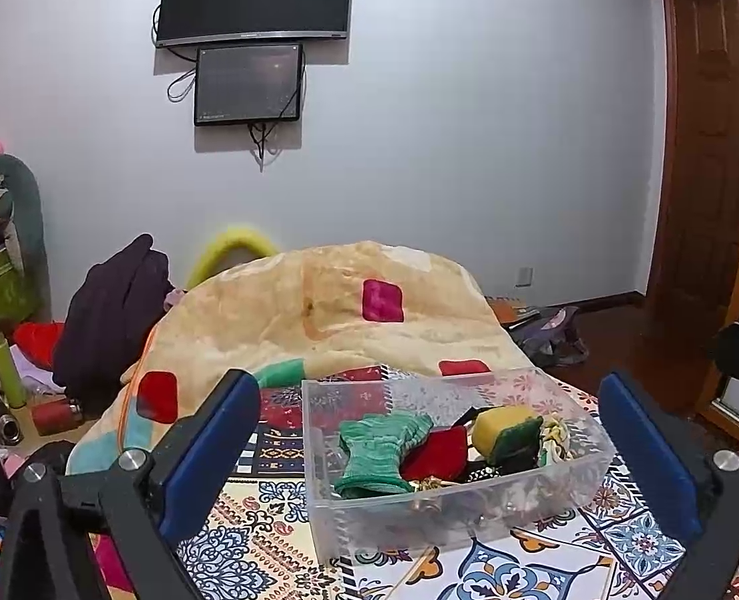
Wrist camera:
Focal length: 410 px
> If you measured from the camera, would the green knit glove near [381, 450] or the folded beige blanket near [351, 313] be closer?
the green knit glove
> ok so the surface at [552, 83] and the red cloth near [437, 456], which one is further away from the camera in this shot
the surface at [552, 83]
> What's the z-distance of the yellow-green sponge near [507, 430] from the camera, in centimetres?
30.1 centimetres
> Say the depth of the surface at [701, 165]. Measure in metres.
1.466 metres
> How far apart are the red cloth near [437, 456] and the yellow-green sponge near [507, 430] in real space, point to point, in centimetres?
6.0 centimetres
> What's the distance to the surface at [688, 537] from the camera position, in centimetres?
4.8 centimetres
